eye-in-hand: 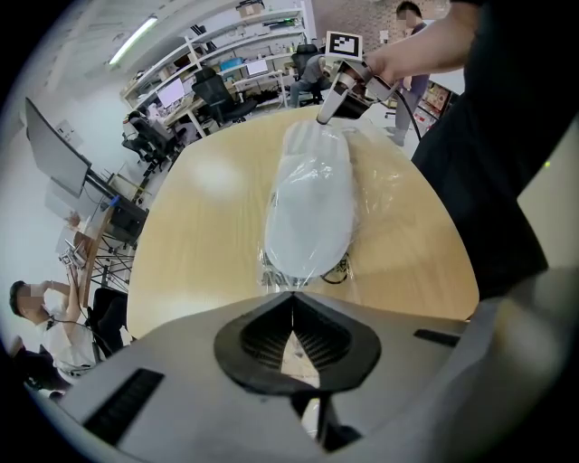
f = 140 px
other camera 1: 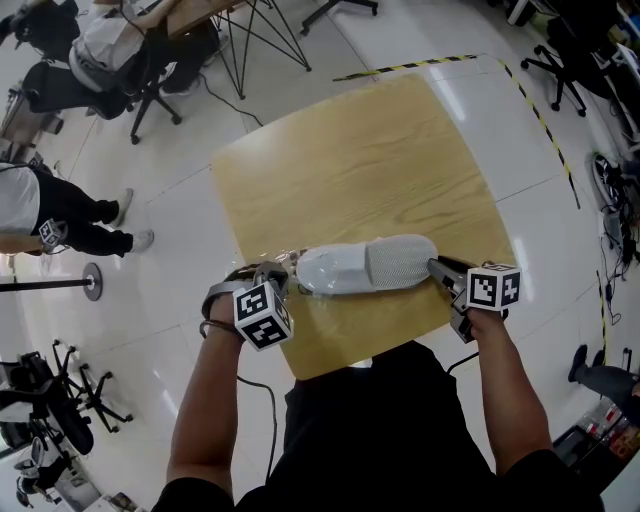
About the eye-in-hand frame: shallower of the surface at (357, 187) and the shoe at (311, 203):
The shoe at (311, 203)
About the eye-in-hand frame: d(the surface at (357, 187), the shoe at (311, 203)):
8.4 centimeters
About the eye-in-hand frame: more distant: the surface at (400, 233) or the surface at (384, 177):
The surface at (384, 177)
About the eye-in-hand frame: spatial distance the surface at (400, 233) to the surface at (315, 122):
26.4 centimeters
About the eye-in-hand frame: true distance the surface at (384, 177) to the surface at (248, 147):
29.3 centimeters
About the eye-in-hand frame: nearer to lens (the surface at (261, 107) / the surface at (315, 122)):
The surface at (315, 122)
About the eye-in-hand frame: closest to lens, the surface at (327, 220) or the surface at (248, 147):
The surface at (327, 220)
